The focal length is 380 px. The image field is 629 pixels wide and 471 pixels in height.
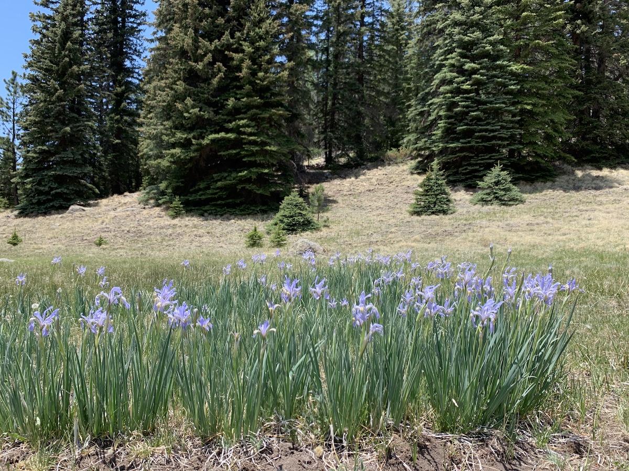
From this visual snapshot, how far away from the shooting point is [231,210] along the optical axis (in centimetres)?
1819

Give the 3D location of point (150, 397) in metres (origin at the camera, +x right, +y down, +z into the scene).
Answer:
(-0.78, 0.78, 1.80)

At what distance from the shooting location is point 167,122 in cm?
1794

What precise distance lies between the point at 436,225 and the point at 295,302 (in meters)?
12.4

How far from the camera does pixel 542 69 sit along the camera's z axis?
18781mm

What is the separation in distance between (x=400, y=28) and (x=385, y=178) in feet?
59.1

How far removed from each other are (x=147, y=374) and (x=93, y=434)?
36 cm

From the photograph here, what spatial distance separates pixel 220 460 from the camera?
5.64ft

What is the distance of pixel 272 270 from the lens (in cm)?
680

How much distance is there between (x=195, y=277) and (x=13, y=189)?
29086 millimetres

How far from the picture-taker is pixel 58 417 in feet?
6.00

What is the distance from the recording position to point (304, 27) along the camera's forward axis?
2050 centimetres

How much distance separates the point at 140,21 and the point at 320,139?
1520cm

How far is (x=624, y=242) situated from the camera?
10352 millimetres

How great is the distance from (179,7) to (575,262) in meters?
19.5

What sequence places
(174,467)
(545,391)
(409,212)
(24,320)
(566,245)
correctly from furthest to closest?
(409,212), (566,245), (24,320), (545,391), (174,467)

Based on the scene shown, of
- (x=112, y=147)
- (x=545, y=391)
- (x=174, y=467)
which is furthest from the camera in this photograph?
(x=112, y=147)

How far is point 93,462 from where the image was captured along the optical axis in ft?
5.63

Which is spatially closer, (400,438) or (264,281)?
(400,438)

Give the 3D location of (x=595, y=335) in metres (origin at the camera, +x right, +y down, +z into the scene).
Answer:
(2.57, 0.92, 3.45)

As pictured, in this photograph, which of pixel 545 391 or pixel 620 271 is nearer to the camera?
pixel 545 391

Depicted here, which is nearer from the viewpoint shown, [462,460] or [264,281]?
[462,460]

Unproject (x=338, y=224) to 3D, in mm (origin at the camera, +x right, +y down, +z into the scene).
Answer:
(1032, -477, 15922)
